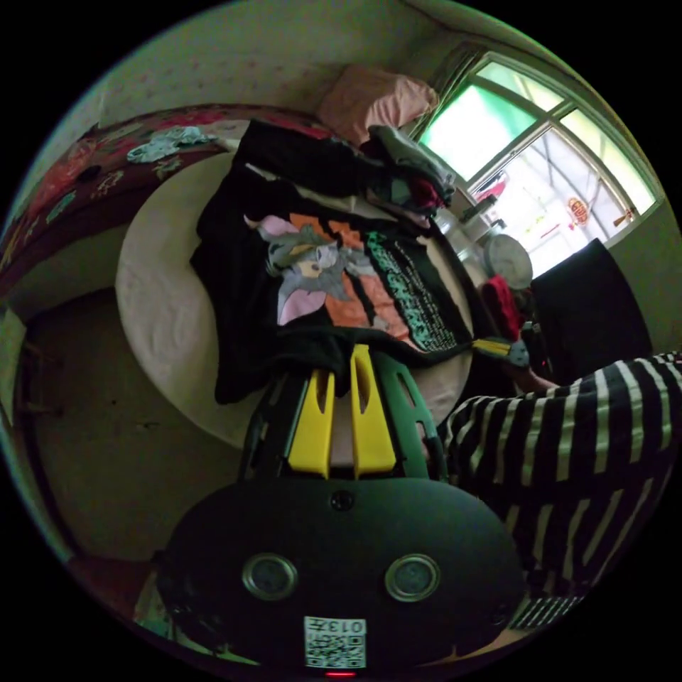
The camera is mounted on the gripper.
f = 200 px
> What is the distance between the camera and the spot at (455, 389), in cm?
Approximately 46cm.
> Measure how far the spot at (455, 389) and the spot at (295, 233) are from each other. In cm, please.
Approximately 51cm.
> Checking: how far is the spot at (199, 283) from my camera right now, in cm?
Approximately 24cm.
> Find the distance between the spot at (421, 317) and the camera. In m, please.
Approximately 0.46m.
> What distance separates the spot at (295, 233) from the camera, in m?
Approximately 0.36m.
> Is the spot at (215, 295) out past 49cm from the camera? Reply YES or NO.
NO.
